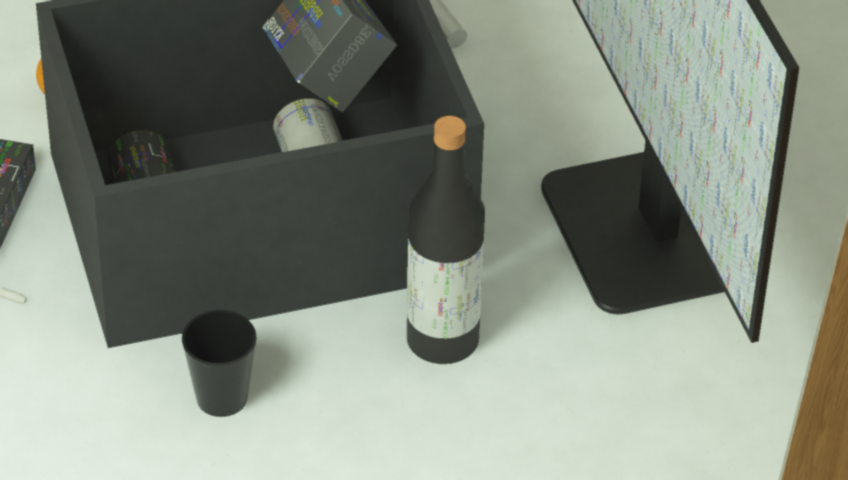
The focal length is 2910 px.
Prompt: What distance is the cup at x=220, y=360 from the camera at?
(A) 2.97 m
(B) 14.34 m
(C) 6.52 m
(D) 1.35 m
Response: (A)

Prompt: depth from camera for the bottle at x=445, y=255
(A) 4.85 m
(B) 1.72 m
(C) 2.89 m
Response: (C)

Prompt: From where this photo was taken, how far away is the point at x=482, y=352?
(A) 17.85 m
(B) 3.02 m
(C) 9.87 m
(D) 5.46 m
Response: (B)

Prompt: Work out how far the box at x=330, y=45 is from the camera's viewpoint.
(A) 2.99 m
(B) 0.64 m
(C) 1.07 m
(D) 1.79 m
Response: (A)

